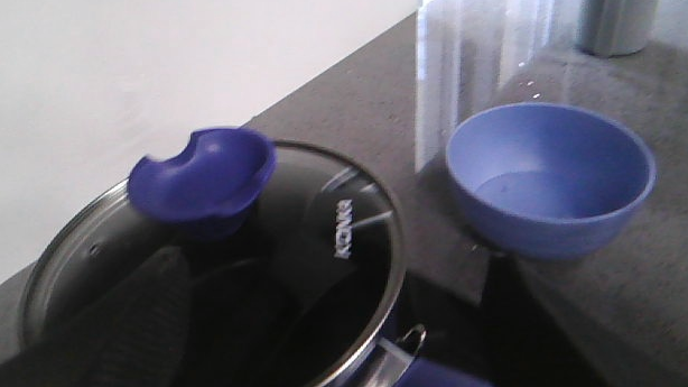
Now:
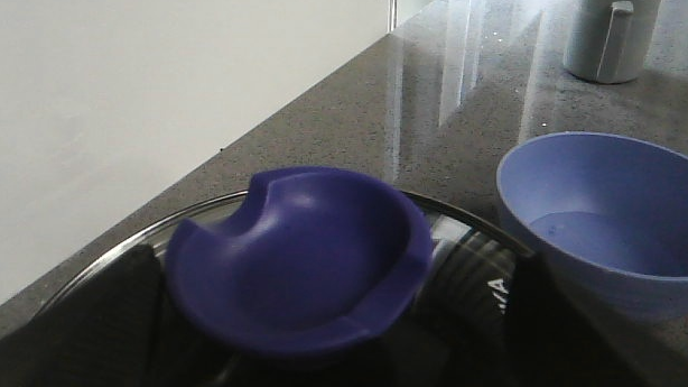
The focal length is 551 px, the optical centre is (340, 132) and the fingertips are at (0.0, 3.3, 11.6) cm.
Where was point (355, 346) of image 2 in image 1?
[211, 218]
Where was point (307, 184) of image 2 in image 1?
[219, 137]
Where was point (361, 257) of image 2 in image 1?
[236, 179]
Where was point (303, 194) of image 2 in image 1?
[216, 144]
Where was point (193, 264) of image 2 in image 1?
[143, 180]
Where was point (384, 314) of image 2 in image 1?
[234, 206]
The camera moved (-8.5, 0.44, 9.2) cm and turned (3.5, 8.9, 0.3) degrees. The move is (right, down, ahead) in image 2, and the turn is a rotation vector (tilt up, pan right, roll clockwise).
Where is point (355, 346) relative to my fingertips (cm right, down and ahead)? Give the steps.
In image 1: (211, 218)
Lens distortion: small
Corrected for the turn = (211, 218) rotated by (-3.5, -8.9, -0.3) degrees = (115, 259)
Parallax in x = 115 - 355 = -240 px
Pixels from centre = 115 - 340 = -225 px
Depth = (focal length * move right - pixels from centre * move ahead) / parallax = (551 * (-8.5) - (-225) * 9.2) / (-240) = (-4683.5 - (-2070)) / (-240) = -2613.5 / (-240) = 10.9 cm
Right of the camera = (x - centre x) * depth / focal length = (355 - 340) * 10.9 / 551 = 0.3 cm
Down from the camera = (y - centre y) * depth / focal length = (346 - 132) * 10.9 / 551 = 4.2 cm
From the fingertips = (right, down, depth) - fingertips = (0.3, 4.2, 10.9) - (0.0, 3.3, 11.6) = (0.3, 0.9, -0.7) cm
Between the fingers? yes
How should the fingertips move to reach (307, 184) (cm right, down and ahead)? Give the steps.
In image 1: (219, 137)
Lens distortion: small
Corrected for the turn = (219, 137) rotated by (-3.5, -8.9, -0.3) degrees = (125, 173)
Parallax in x = 125 - 307 = -182 px
Pixels from centre = 125 - 340 = -215 px
Depth = (focal length * move right - pixels from centre * move ahead) / parallax = (551 * (-8.5) - (-215) * 9.2) / (-182) = (-4683.5 - (-1978)) / (-182) = -2705.5 / (-182) = 14.9 cm
Right of the camera = (x - centre x) * depth / focal length = (307 - 340) * 14.9 / 551 = -0.9 cm
Down from the camera = (y - centre y) * depth / focal length = (184 - 132) * 14.9 / 551 = 1.4 cm
From the fingertips = (right, down, depth) - fingertips = (-0.9, 1.4, 14.9) - (0.0, 3.3, 11.6) = (-0.9, -1.9, 3.3) cm
Between the fingers? no
